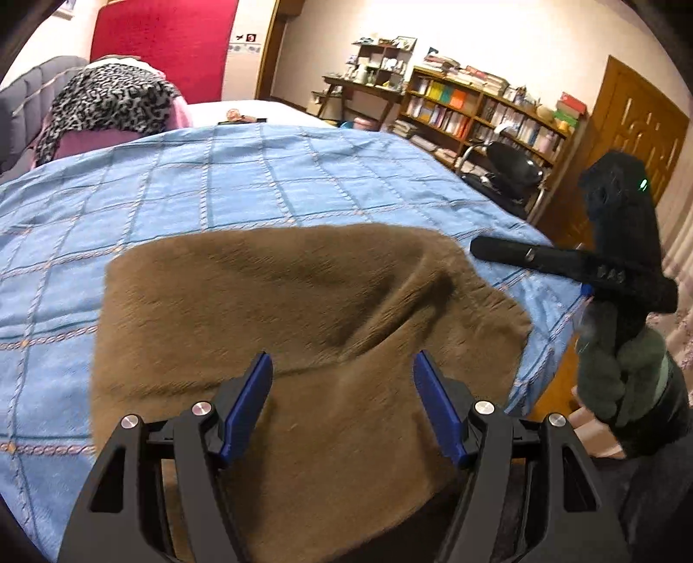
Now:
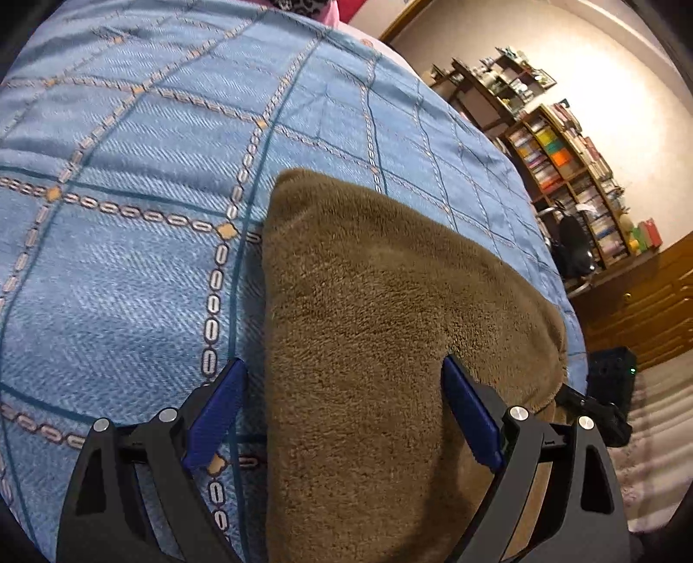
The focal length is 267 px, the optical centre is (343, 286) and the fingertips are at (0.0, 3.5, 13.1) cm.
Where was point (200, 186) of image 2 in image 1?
[88, 308]
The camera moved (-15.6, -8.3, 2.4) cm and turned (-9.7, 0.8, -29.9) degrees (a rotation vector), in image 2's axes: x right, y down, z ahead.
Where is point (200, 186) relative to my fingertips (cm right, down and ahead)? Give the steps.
Same point in image 1: (88, 308)
Lens distortion: too large to triangulate
Depth ≈ 15.4 cm
Right of the camera ≈ -9.7 cm
Down from the camera ≈ -6.8 cm
Offset = (right, down, depth) − fingertips = (-9.7, -6.8, 15.4) − (0.0, 3.5, 13.1) = (-9.7, -10.3, 2.3) cm
Between the fingers? no
